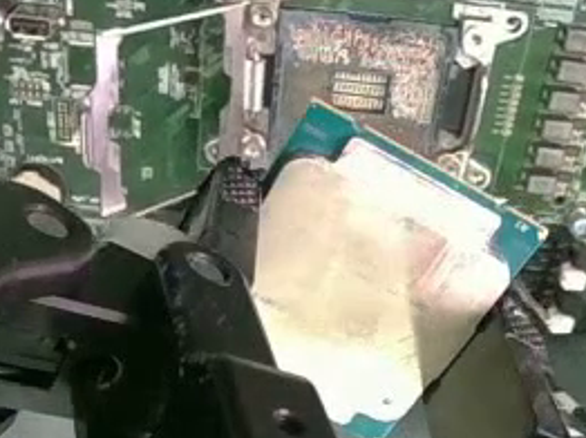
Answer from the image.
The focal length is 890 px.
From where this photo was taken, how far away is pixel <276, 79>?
Roughly 30.3 centimetres from the viewpoint.

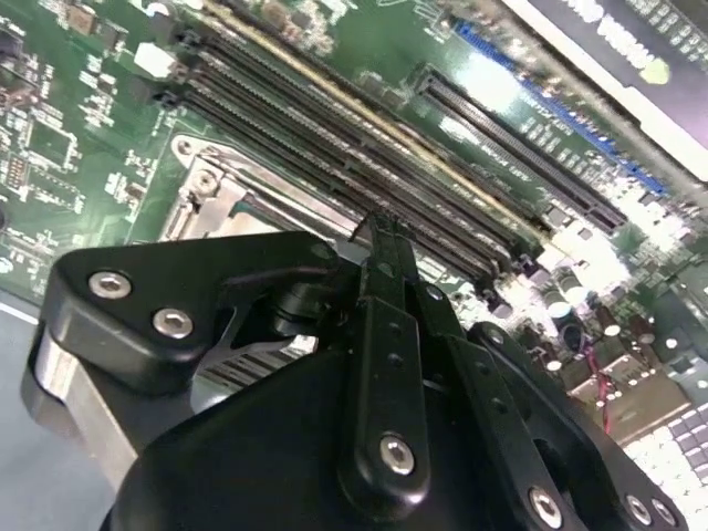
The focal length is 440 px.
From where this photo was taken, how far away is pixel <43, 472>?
Roughly 17.0 centimetres from the viewpoint.

